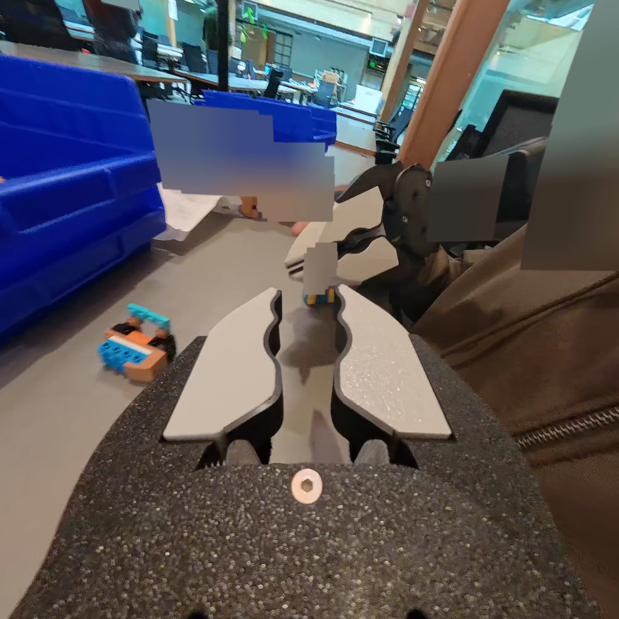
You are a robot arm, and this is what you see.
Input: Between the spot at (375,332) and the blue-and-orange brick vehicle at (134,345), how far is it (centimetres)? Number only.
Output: 17.4
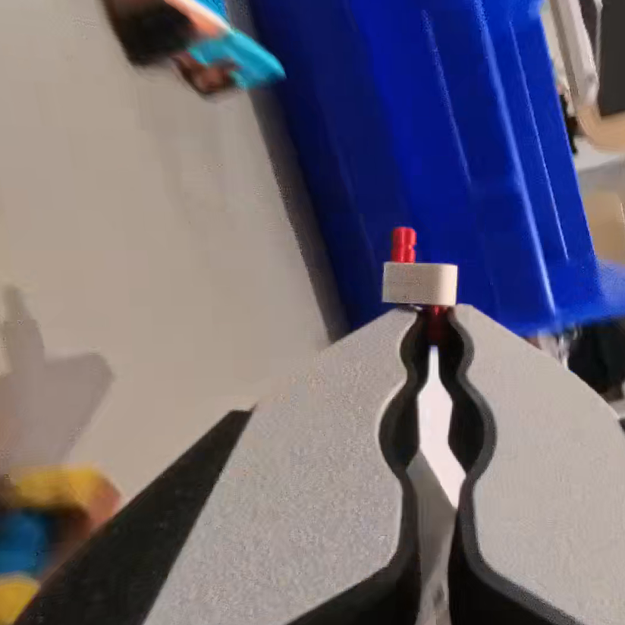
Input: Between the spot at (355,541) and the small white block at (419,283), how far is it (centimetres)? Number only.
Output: 6.2
